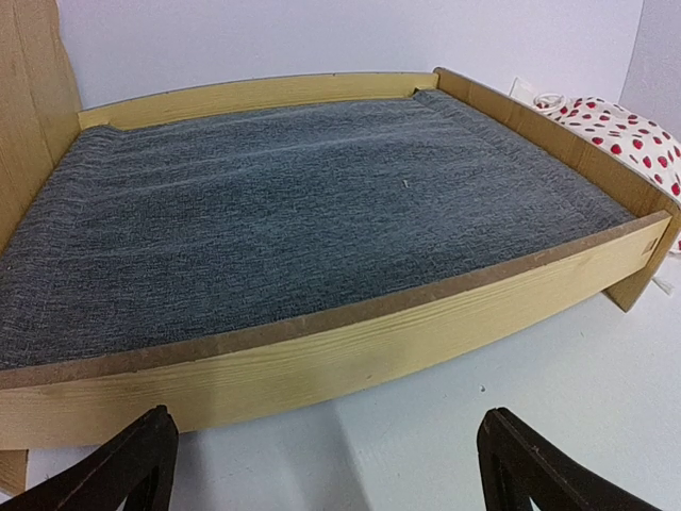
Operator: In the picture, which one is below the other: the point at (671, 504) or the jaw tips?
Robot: The point at (671, 504).
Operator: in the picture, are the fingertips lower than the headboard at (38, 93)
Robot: Yes.
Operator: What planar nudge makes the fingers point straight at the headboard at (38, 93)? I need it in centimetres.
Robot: Left: 27.0 cm, up: 11.6 cm.
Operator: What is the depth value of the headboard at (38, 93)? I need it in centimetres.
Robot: 23.8 cm.
